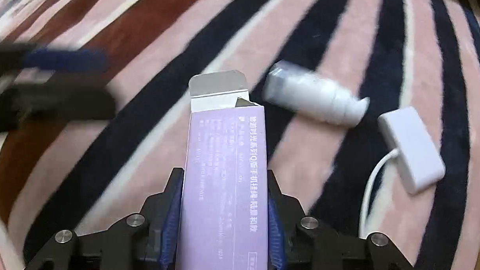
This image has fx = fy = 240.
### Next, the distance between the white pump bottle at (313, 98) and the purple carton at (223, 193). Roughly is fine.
3 inches.

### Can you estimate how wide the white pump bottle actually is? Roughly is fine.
1 inch.

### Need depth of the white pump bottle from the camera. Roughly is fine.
5 inches.

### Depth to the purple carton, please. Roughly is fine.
4 inches.

